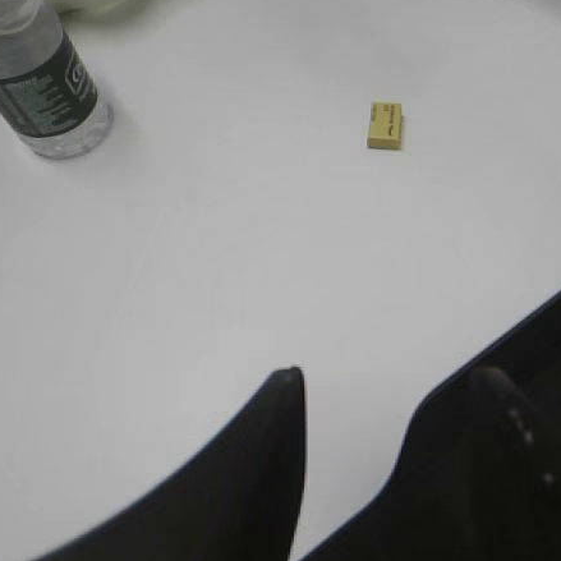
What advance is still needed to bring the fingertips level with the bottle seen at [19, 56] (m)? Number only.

0.263

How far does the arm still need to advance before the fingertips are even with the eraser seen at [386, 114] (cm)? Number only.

32.4

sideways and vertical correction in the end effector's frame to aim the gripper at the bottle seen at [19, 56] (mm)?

left: 198; up: 45

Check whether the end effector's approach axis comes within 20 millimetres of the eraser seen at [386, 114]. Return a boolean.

true

